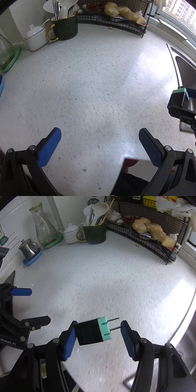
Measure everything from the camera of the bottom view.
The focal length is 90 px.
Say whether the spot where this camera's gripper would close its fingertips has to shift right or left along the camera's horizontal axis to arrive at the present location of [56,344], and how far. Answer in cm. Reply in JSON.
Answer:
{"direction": "left", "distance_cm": 4.4}

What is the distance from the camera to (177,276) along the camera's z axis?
21.2 centimetres

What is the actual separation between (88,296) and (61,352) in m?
0.170

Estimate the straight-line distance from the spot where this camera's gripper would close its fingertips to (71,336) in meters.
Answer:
0.052

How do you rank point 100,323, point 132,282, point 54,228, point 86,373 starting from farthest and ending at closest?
point 54,228, point 132,282, point 86,373, point 100,323

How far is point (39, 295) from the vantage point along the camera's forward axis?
0.258 m

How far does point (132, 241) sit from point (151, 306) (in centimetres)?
29.1

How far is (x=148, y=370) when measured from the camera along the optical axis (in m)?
0.038

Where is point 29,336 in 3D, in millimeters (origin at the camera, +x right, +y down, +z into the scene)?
(-208, 124, 196)

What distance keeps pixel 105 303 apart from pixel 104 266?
0.125 meters

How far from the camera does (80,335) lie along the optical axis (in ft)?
0.311

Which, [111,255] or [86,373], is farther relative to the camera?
[111,255]

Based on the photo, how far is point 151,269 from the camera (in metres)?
0.240

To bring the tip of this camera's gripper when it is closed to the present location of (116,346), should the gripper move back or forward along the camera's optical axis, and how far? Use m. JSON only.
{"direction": "forward", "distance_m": 0.036}

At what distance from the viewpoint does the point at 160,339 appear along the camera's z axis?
0.145 meters

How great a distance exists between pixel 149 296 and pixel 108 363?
180 mm

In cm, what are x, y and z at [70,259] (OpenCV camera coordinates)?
(-10.3, -13.0, 31.4)

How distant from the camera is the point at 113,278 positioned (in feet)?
0.798

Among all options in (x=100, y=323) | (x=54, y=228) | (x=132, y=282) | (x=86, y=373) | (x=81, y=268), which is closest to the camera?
(x=100, y=323)

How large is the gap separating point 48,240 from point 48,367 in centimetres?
52.0

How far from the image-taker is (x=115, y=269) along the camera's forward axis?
25.8cm

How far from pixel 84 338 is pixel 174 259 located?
359 mm

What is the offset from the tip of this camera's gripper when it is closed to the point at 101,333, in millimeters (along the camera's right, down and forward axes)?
(-2, -1, -37)

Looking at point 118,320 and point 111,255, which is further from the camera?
point 111,255

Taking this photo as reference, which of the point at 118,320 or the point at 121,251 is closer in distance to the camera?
the point at 118,320

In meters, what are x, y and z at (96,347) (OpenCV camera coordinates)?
(-0.003, 0.113, 0.167)

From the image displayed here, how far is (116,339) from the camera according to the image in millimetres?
170
